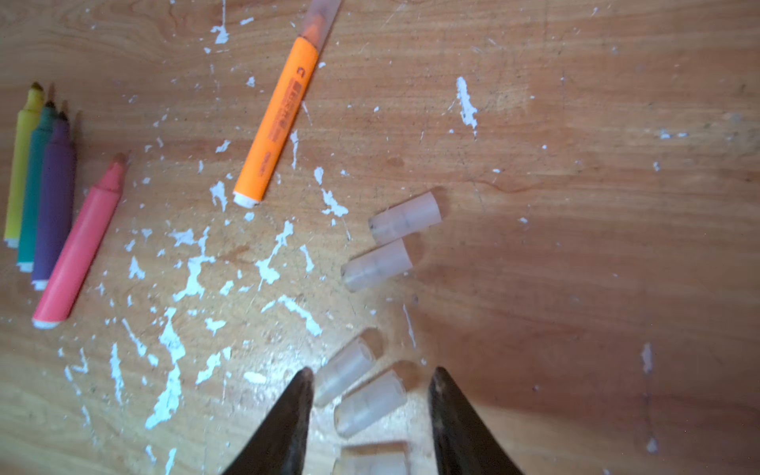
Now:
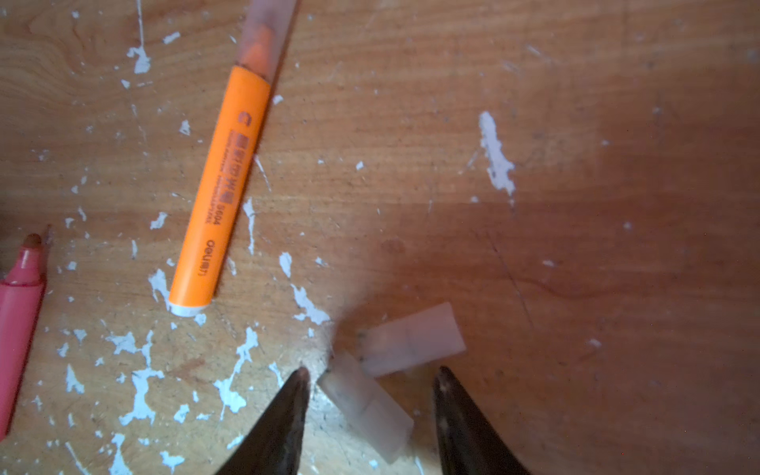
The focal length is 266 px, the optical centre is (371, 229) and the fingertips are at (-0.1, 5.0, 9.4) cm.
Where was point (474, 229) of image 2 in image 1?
[450, 150]
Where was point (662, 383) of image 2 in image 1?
[563, 244]
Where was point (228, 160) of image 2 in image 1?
[287, 98]
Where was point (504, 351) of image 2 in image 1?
[466, 228]
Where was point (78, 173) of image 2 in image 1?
[160, 112]
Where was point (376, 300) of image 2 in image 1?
[382, 198]
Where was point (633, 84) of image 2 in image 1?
[549, 63]
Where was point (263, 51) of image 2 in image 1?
[317, 30]
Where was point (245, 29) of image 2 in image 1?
[306, 15]
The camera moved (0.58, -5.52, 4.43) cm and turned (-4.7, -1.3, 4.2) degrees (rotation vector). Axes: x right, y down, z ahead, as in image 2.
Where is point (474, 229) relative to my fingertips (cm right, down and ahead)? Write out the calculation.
In image 1: (450, 150)
Lens distortion: small
Corrected for the turn = (450, 150) rotated by (4.7, 1.3, -4.2) degrees = (452, 119)
Parallax in y = 119 − 229 = -110 px
Pixels from centre = 119 − 229 = -110 px
Depth = (focal length × move down − pixels from centre × move ahead) / parallax = (266 × (-5.52) − (-110) × 4.43) / (-110) = (-1468.32 − (-487.3)) / (-110) = -981.02 / (-110) = 8.9 cm
Right of the camera = (x − centre x) × depth / focal length = (474 − 371) × 8.9 / 266 = 3.4 cm
Down from the camera = (y − centre y) × depth / focal length = (229 − 229) × 8.9 / 266 = 0.0 cm
From the fingertips = (right, down, depth) − fingertips = (3.4, 0.0, 8.9) − (-0.1, 5.0, 9.4) = (3.5, -5.0, -0.5) cm
Is that point where the fingertips would close? no
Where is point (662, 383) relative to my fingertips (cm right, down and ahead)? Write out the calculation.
In image 1: (563, 244)
Lens distortion: small
Corrected for the turn = (563, 244) rotated by (4.7, 1.3, -4.2) degrees = (572, 208)
Parallax in y = 208 − 383 = -175 px
Pixels from centre = 208 − 229 = -21 px
Depth = (focal length × move down − pixels from centre × move ahead) / parallax = (266 × (-5.52) − (-21) × 4.43) / (-175) = (-1468.32 − (-93.03)) / (-175) = -1375.29 / (-175) = 7.9 cm
Right of the camera ≈ 8.7 cm
Down from the camera ≈ 4.3 cm
From the fingertips = (right, down, depth) − fingertips = (8.7, 4.3, 7.9) − (-0.1, 5.0, 9.4) = (8.8, -0.7, -1.5) cm
Is that point where the fingertips would close? no
